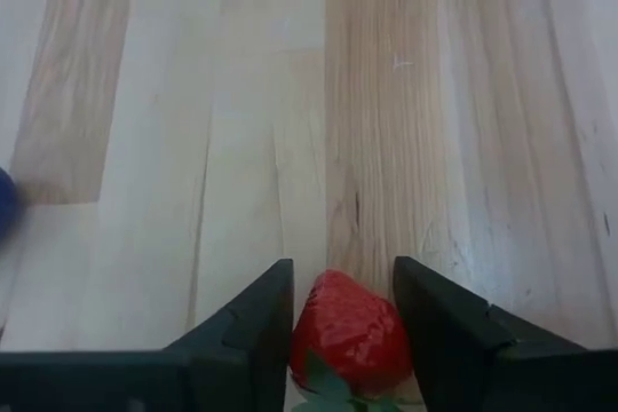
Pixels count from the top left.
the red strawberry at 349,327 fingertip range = 0.025 meters
